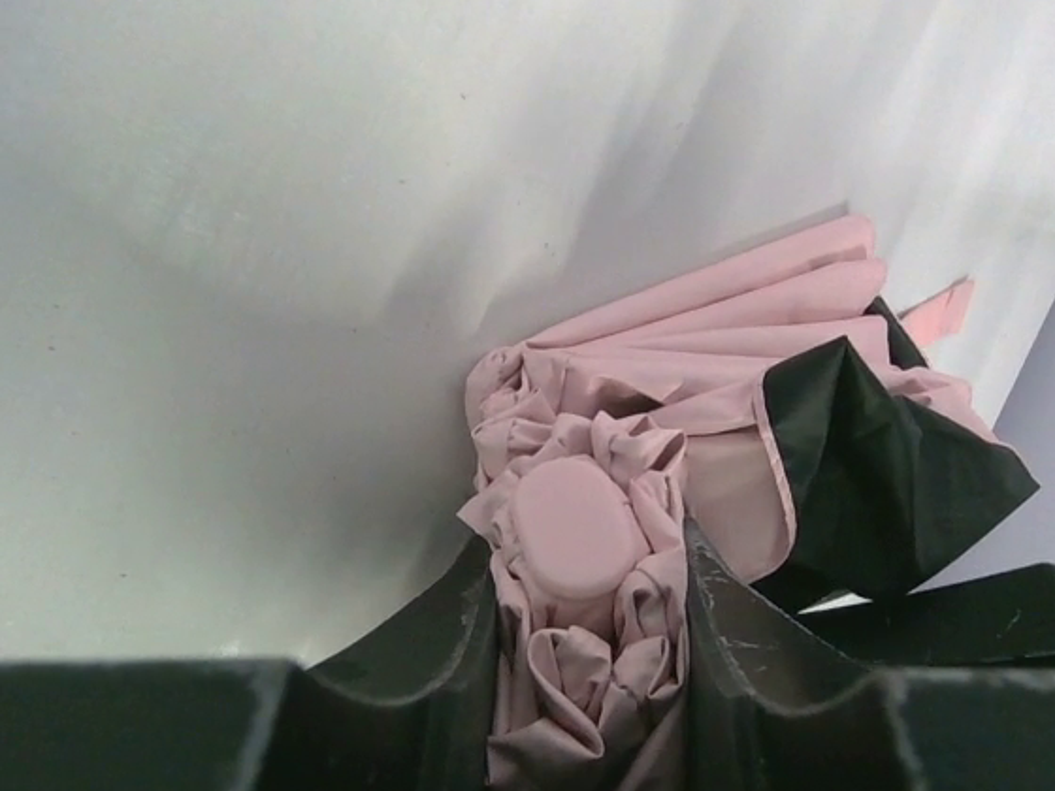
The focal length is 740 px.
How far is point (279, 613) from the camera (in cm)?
12.3
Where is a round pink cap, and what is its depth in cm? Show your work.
Location: (566, 532)
Opposite edges: (544, 462), (605, 594)
Size in pixels = sqrt((605 - 544)^2 + (594 - 462)^2) = 145 px
Real size: about 2.4 cm
Depth = focal length * real size / size in pixels = 740 * 2.4 / 145 = 12.2 cm
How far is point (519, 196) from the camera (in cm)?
13.1
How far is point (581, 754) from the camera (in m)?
0.097
